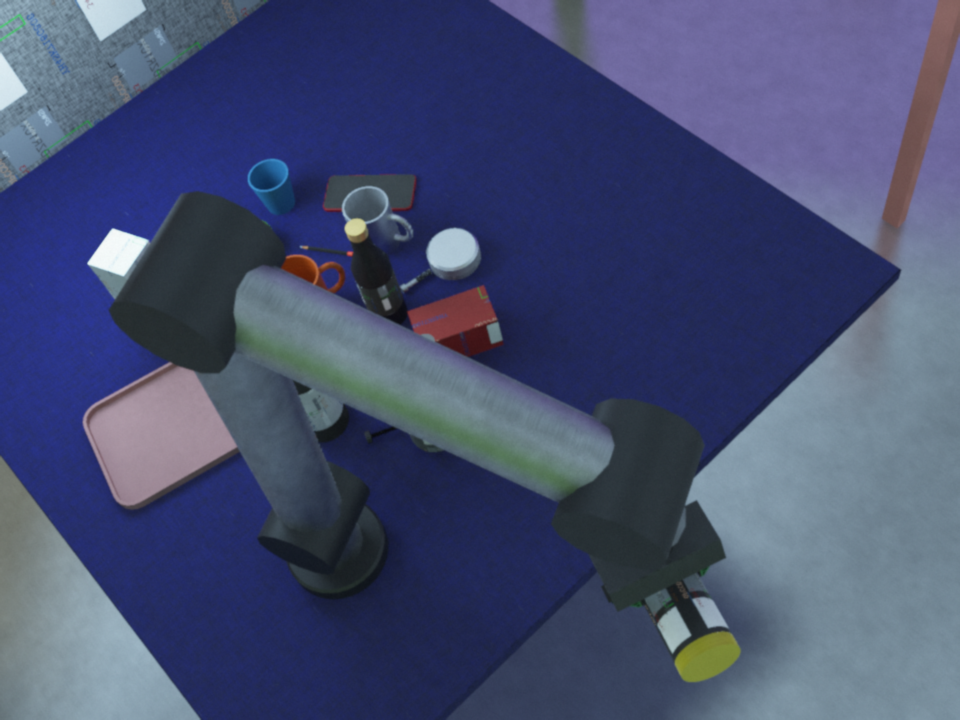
The bottle at 375,275 and the cup at 272,185 are 0.39 m apart.
The range from the camera to point 907,629 is 2.33 m.
The cup at 272,185 is at a depth of 1.96 m.
Looking through the camera, the can at 453,254 is about 1.81 m away.
The can at 453,254 and point 559,498 are 0.86 m apart.
The distance from the camera to the phone at 390,184 is 1.94 m.
The distance from the camera to the bottle at 375,275 comes out to 1.68 m.
